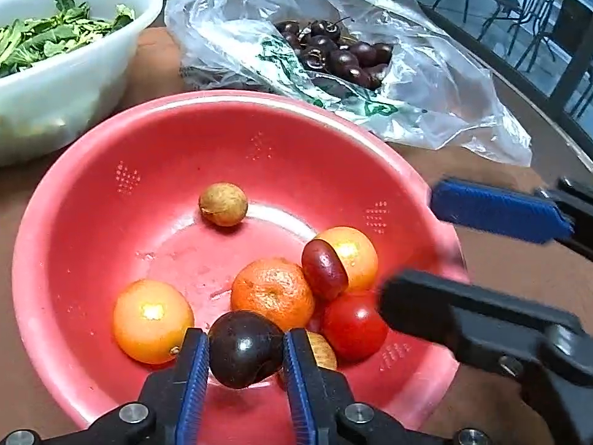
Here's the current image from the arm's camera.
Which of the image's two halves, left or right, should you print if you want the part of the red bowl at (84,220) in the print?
left
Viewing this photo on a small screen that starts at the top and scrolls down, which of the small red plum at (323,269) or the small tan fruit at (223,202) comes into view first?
the small tan fruit
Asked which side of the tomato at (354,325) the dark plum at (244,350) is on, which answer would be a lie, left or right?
right
